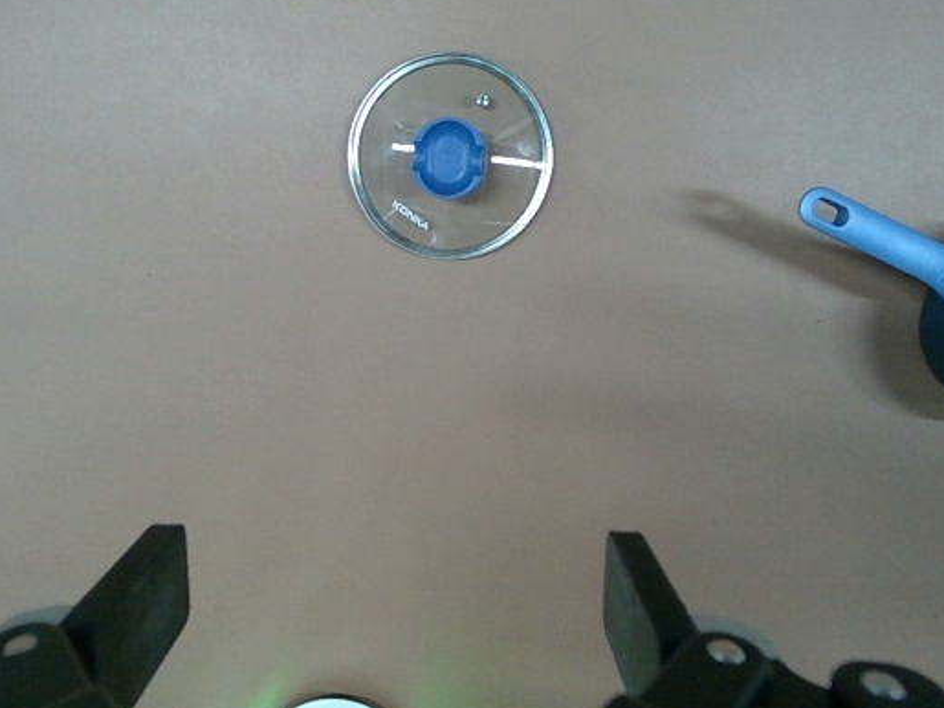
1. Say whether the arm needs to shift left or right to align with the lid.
I'd say right.
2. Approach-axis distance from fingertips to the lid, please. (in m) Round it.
About 0.40 meters along the axis.
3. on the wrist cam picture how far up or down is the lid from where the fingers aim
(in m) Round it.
Moving 0.14 meters up aligns it.
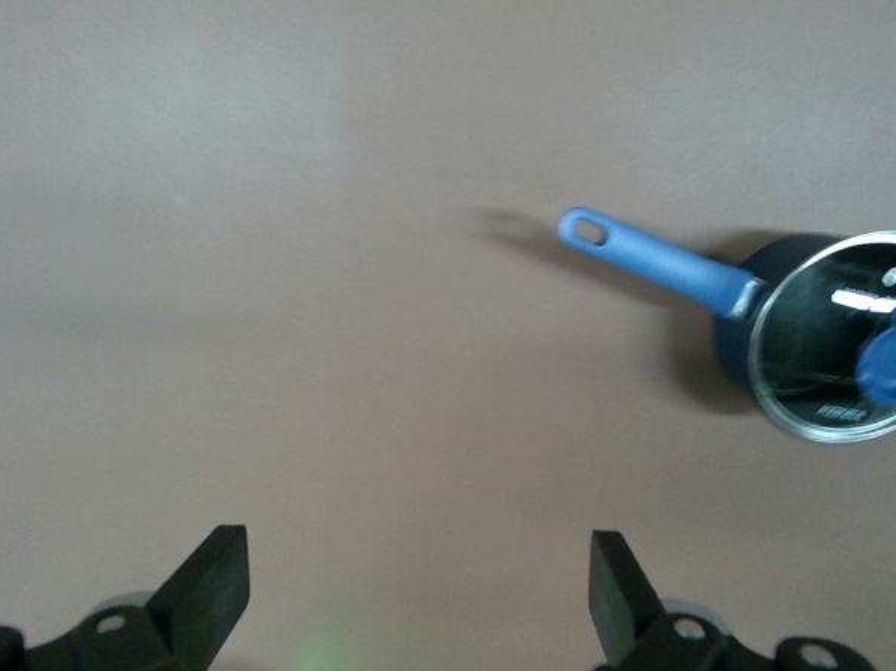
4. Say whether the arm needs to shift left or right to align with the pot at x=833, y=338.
I'd say right.
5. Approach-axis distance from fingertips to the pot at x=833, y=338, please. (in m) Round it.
About 0.29 meters along the axis.
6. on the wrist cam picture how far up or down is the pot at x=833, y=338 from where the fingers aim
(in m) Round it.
Moving 0.04 meters up aligns it.
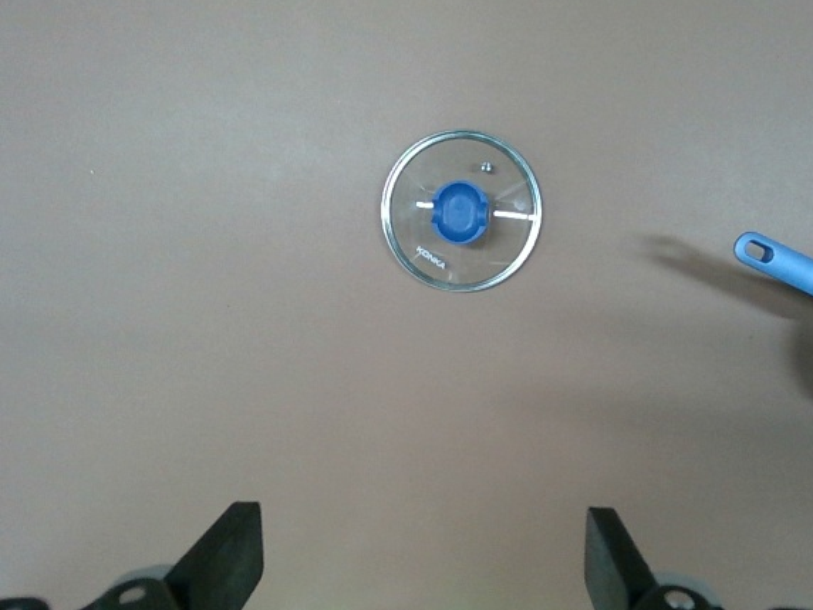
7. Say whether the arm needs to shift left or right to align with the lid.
I'd say right.
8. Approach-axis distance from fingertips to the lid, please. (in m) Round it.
About 0.39 meters along the axis.
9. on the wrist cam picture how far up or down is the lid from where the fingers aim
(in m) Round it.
Moving 0.13 meters up aligns it.
